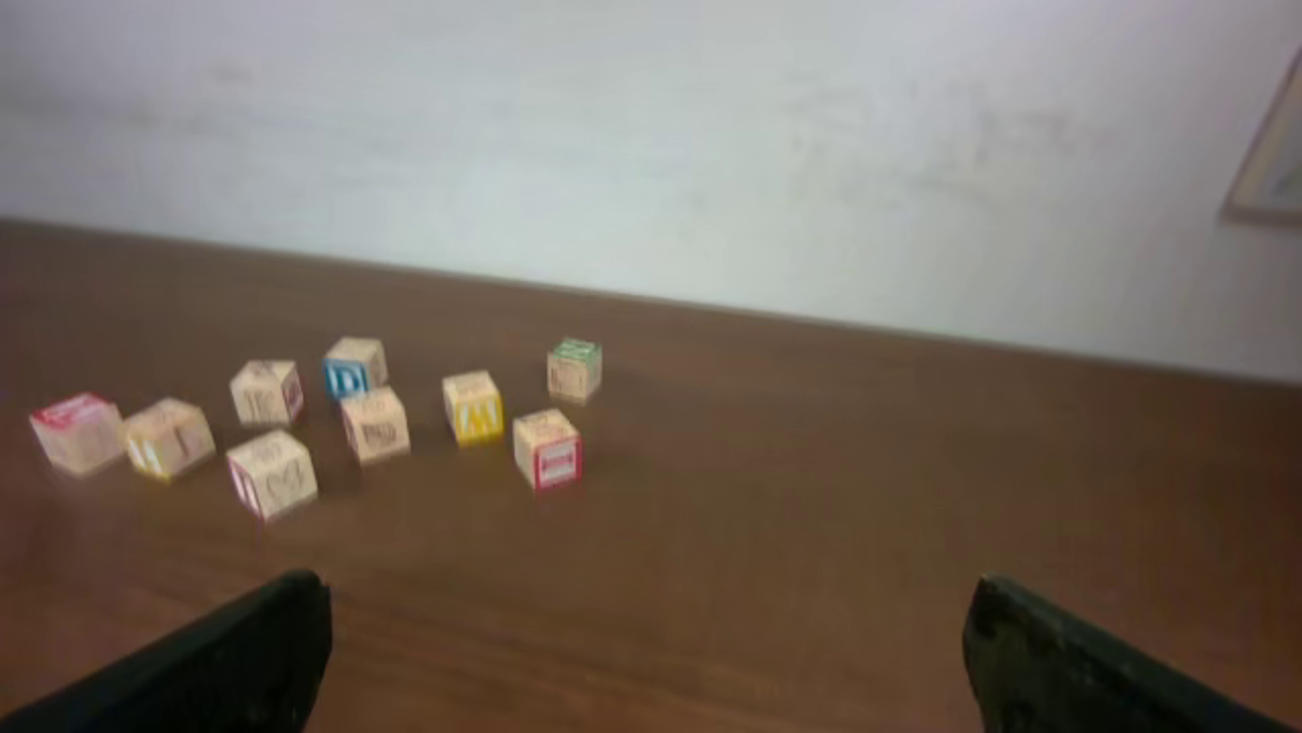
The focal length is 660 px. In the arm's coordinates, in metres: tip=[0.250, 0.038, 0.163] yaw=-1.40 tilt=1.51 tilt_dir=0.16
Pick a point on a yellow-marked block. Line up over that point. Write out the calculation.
Yellow-marked block: at (472, 398)
Spot straight below the gripper: below the image
Offset right in the image: about -0.101 m
Offset up in the image: about 0.285 m
Image right, in the arm's axes = (cos(yaw), sin(yaw)) = (cos(-1.40), sin(-1.40)) = (0.170, -0.985)
Image up, in the arm's axes = (-sin(yaw), cos(yaw)) = (0.985, 0.170)
Move = offset right * image right + offset up * image up = -0.101 * (0.170, -0.985) + 0.285 * (0.985, 0.170) = (0.264, 0.148) m
Target = tip + move = (0.250, 0.038) + (0.264, 0.148) = (0.514, 0.186) m
Distance to move = sqrt(0.264^2 + 0.148^2) = 0.303 m
Lined up before moving (within 0.02 m)? 0.303 >= 0.02, so no
